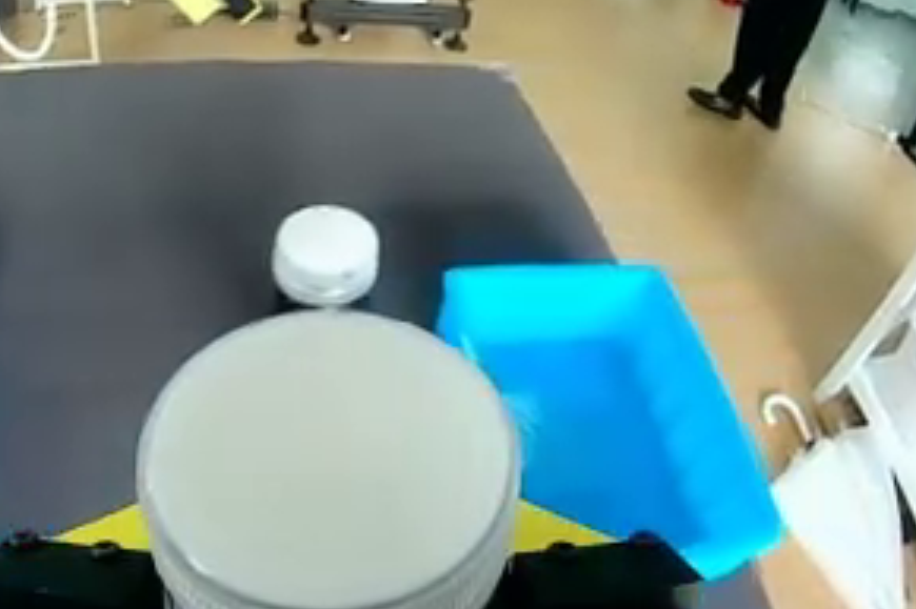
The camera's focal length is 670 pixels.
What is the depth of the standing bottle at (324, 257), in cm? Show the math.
Real size ≈ 4.1 cm
Edges: (273, 257), (380, 257)
Size in pixels = 380 - 273 = 107 px
Distance from the camera = focal length * real size / size in pixels = 670 * 4.1 / 107 = 25.7 cm
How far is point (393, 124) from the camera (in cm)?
70.0
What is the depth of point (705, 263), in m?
1.771
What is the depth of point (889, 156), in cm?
245.7
